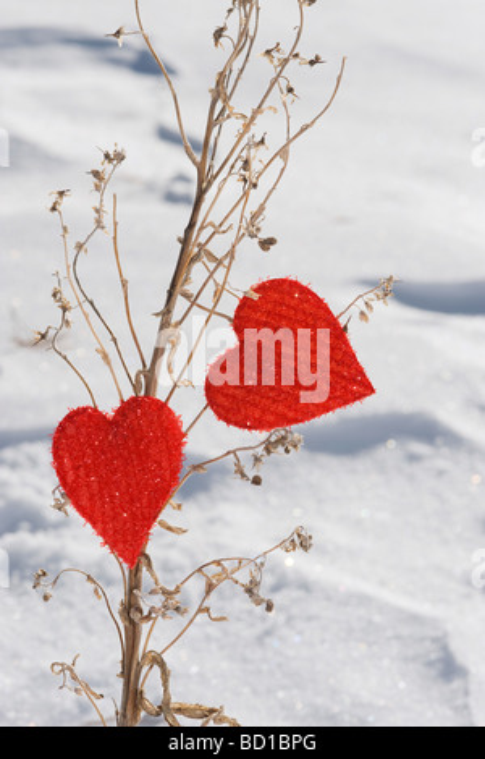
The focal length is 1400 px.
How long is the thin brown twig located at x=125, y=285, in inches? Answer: Approximately 3.0 inches
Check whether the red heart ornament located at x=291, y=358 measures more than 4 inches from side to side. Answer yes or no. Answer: No
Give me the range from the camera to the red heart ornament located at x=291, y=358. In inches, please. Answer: Approximately 24.1 inches
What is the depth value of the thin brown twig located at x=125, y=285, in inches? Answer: Approximately 24.0 inches
